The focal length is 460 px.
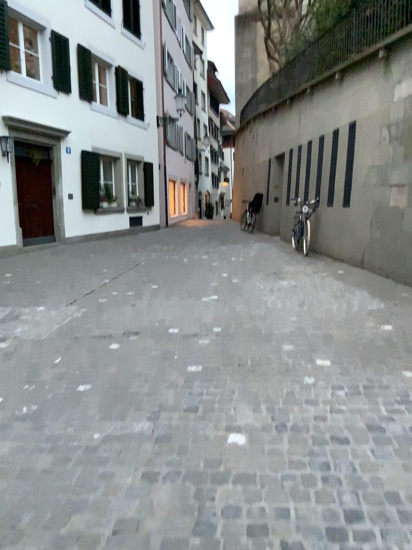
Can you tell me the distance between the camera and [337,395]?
296cm

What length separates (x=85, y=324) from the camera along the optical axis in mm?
4902

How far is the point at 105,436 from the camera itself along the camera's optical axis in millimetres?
2539

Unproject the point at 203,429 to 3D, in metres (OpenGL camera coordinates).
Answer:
(-0.01, -0.90, -2.56)

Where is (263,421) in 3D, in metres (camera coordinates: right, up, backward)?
(0.34, -0.88, -2.64)

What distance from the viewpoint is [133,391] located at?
3133 millimetres

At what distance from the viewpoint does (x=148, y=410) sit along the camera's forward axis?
2.83 metres

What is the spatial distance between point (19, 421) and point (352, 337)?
2.83 meters

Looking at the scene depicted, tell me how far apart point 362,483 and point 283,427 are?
0.59 m

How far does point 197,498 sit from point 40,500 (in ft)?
2.26

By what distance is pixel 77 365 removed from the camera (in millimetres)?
3711

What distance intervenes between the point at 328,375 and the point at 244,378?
602mm

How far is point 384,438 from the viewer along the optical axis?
7.93 ft

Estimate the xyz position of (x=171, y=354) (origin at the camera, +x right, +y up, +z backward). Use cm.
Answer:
(-28, -72, -386)

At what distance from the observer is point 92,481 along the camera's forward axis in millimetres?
2125

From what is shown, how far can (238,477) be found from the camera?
212 centimetres
